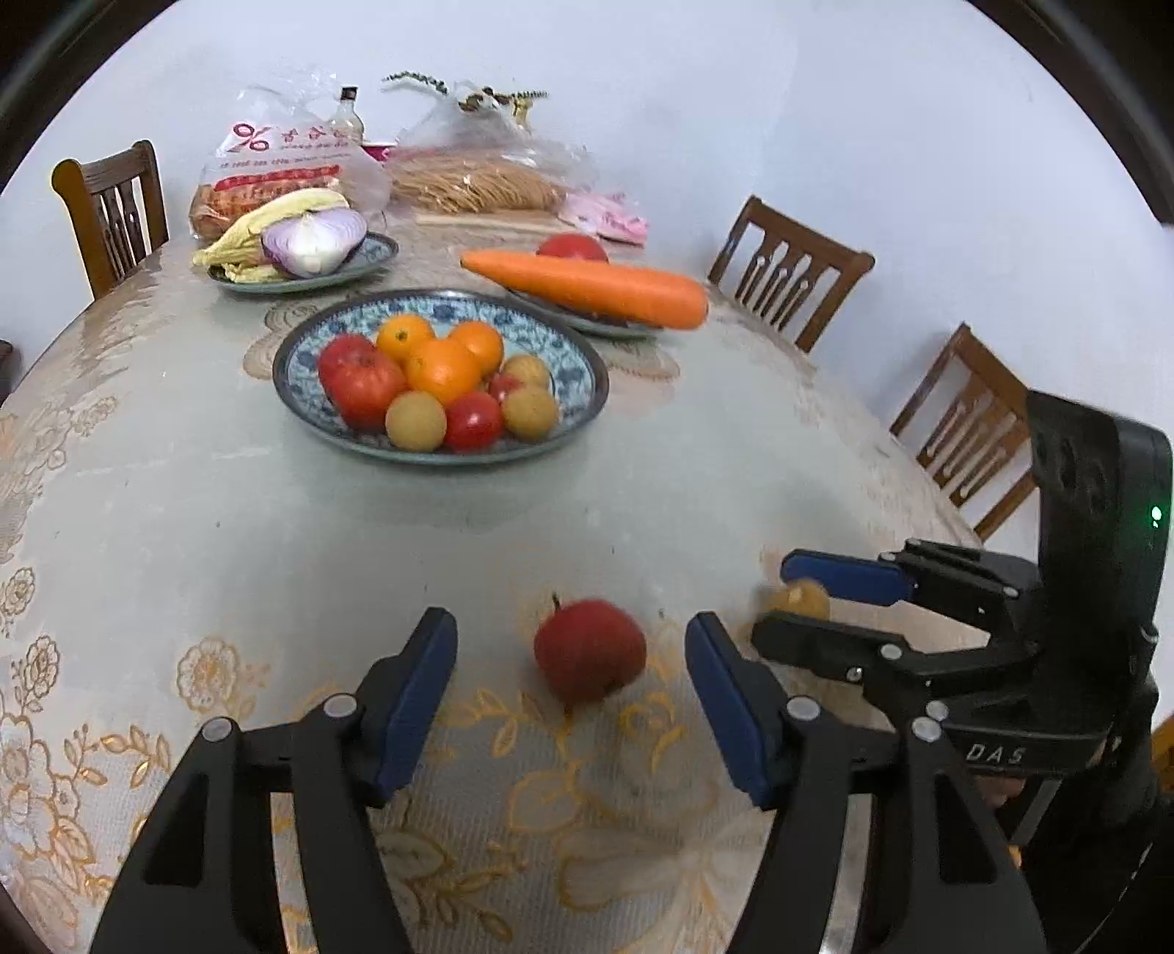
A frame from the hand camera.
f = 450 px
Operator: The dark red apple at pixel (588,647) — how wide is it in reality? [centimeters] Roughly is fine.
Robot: 3
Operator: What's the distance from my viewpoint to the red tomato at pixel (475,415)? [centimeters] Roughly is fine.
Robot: 17
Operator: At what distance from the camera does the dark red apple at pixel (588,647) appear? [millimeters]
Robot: 114
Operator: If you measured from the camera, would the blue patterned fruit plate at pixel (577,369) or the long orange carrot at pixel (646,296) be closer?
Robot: blue patterned fruit plate
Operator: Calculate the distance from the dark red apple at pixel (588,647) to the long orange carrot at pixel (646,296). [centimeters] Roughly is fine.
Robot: 26
